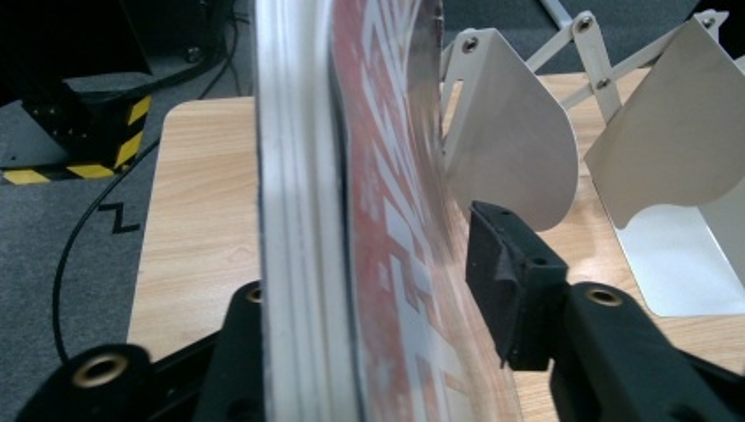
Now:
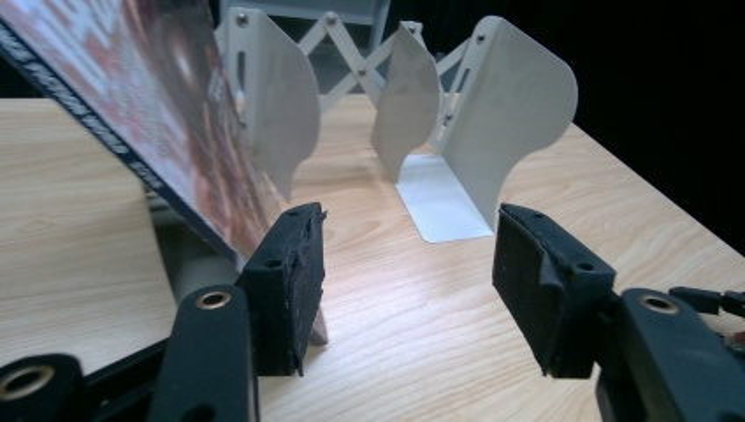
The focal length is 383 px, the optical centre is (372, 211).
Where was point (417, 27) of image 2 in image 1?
[716, 18]
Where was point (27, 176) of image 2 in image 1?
[230, 193]
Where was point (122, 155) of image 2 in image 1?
moved
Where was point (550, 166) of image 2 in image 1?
out of view
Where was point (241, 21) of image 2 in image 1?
[469, 47]
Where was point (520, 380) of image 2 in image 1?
out of view
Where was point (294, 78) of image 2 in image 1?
[537, 135]
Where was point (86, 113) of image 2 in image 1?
moved
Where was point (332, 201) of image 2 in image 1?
hidden
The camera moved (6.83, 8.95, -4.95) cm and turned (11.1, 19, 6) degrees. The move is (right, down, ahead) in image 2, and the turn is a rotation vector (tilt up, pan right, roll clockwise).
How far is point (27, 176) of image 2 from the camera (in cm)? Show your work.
Same point in image 1: (230, 193)
Lens distortion: small
Corrected for the turn = (230, 193) rotated by (-11.1, -19, -6) degrees = (57, 299)
Parallax in y = 299 - 176 = 123 px
Pixels from centre = 299 - 211 = 88 px
Depth = (focal length * move down - pixels from centre * move ahead) / parallax = (383 * 8.95 - 88 * (-4.95)) / 123 = (3427.85 - (-435.6)) / 123 = 3863.45 / 123 = 31.4 cm
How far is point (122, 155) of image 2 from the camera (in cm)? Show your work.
Same point in image 1: it moved, so can't triangulate
Estimated depth ~ 11.5 cm
